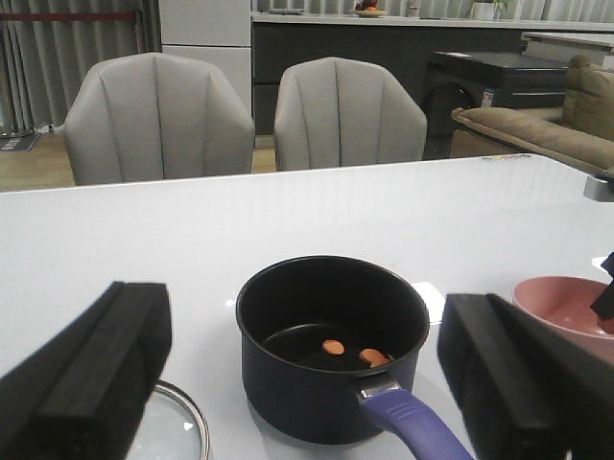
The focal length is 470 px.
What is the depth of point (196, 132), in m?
1.296
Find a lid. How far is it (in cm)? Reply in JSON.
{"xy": [174, 431], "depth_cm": 39.4}
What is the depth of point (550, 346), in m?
0.080
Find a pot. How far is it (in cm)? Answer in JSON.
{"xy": [320, 397], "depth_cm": 35.8}
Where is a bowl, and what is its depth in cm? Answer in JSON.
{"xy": [559, 301], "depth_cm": 53.4}
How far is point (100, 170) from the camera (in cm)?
118.5
